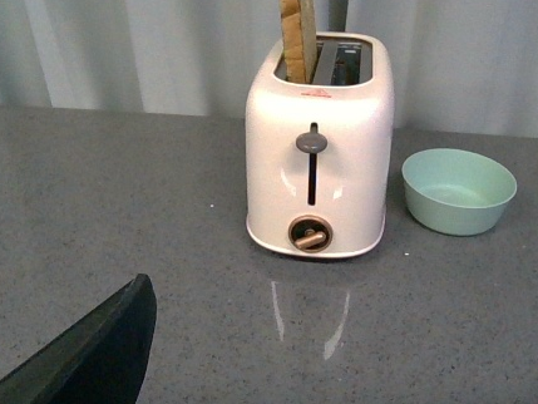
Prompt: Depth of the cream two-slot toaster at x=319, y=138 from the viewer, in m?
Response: 0.38 meters

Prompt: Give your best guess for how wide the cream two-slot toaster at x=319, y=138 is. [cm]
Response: 12 centimeters

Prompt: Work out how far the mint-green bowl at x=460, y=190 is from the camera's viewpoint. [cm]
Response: 59 centimeters

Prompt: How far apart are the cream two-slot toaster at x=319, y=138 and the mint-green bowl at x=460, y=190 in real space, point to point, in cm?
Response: 27 centimeters

